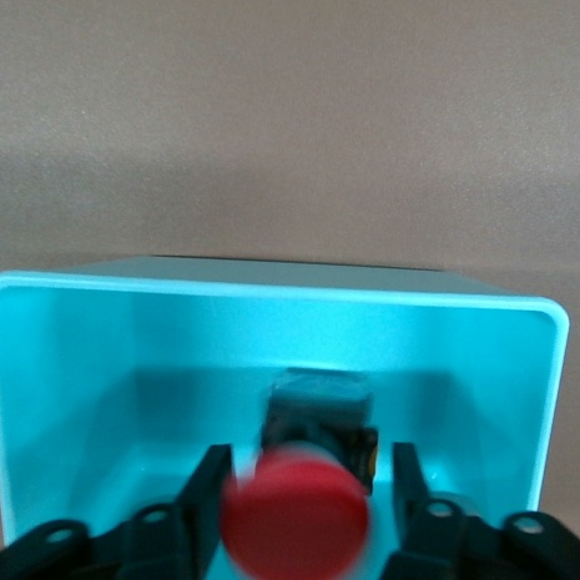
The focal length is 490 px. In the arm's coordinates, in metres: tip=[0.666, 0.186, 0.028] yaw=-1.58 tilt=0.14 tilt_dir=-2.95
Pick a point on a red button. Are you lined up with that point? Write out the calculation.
Red button: pixel (296, 520)
Where the gripper would land: (312, 468)
Error right in the image ≈ -0.003 m
Error up in the image ≈ 0.012 m (measured in the arm's xy plane; from this camera angle, the point appears below the landing spot)
Image right, in the arm's axes = (cos(yaw), sin(yaw)) = (cos(-1.58), sin(-1.58)) = (-0.009, -1.000)
Image up, in the arm's axes = (-sin(yaw), cos(yaw)) = (1.000, -0.009)
Move = error right · image right + error up · image up = -0.003 · (-0.009, -1.000) + 0.012 · (1.000, -0.009) = (0.012, 0.003) m
Goal = tip + move = (0.666, 0.186) + (0.012, 0.003) = (0.678, 0.189) m
Length of the move = √(0.012² + 0.003²) = 0.012 m
Lined up (within 0.02 m)? 0.012 < 0.02, so yes
